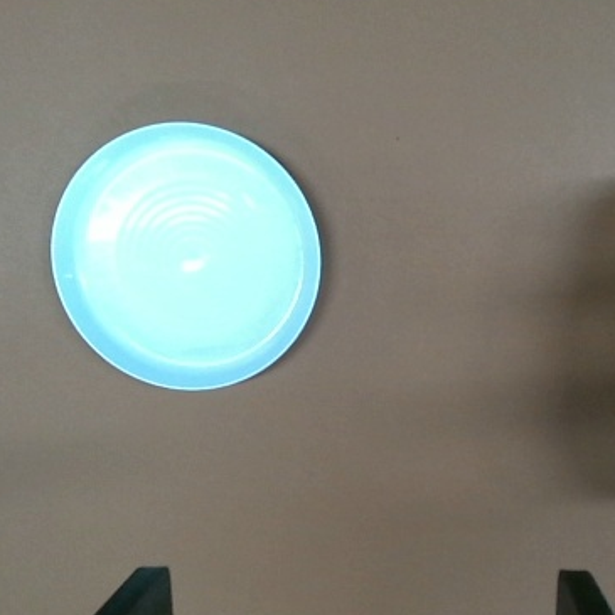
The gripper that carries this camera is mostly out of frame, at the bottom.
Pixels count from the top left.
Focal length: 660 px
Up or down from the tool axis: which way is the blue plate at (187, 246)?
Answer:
Up
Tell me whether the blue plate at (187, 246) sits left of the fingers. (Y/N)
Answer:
Y
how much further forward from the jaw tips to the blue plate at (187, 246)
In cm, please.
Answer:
Approx. 31.3cm
